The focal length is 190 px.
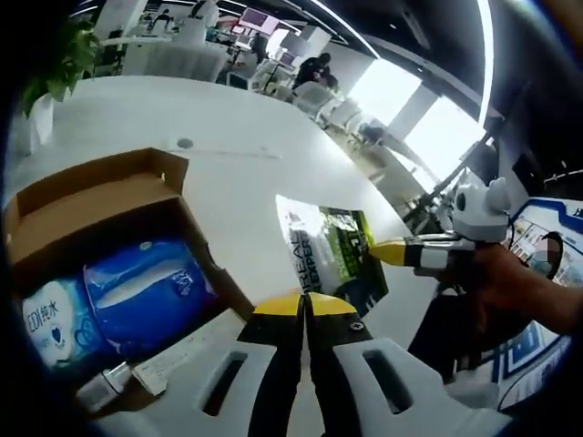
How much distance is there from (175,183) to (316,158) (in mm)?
509

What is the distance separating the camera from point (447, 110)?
3.19 m

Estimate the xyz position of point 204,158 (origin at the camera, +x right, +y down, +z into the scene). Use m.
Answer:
(-0.197, -0.108, 0.354)

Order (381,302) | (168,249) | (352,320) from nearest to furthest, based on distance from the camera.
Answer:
(352,320)
(168,249)
(381,302)

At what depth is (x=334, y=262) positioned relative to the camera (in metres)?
0.17

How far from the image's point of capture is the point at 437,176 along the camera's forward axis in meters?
3.68

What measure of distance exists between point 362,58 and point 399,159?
4.37 meters

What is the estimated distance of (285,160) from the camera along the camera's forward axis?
0.51 meters

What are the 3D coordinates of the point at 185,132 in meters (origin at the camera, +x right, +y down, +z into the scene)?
(-0.273, -0.189, 0.375)

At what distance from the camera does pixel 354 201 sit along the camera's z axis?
0.56 meters

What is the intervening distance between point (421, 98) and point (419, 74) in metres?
0.76

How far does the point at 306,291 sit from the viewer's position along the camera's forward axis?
0.429 ft

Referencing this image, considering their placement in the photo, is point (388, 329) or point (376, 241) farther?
point (376, 241)

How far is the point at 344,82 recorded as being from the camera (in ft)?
14.85

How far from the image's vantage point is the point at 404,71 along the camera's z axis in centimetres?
360.1

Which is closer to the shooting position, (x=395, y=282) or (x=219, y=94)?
(x=395, y=282)

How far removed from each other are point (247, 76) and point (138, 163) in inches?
96.96

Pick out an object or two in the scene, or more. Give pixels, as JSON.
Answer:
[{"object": "open cardboard box", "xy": [100, 196]}]
